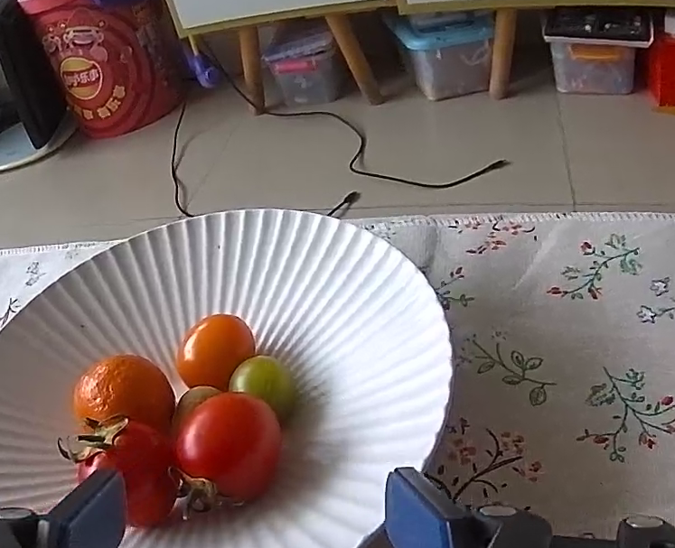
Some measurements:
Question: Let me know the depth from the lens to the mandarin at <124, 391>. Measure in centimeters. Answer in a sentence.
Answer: The camera is separated from the mandarin at <124, 391> by 23.7 cm.

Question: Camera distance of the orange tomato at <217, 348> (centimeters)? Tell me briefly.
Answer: The orange tomato at <217, 348> sits 26.2 cm from the camera.

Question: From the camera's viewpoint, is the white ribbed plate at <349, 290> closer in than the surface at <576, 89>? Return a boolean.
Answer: true

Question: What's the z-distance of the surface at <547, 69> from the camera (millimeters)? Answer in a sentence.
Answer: The distance from the camera to the surface at <547, 69> is 1141 mm.

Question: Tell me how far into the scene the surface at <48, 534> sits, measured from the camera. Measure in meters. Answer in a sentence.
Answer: In this image, the depth of the surface at <48, 534> is roughly 0.084 m.

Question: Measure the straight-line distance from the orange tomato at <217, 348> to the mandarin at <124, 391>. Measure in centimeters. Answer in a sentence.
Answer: The direct distance between the orange tomato at <217, 348> and the mandarin at <124, 391> works out to 4.2 cm.

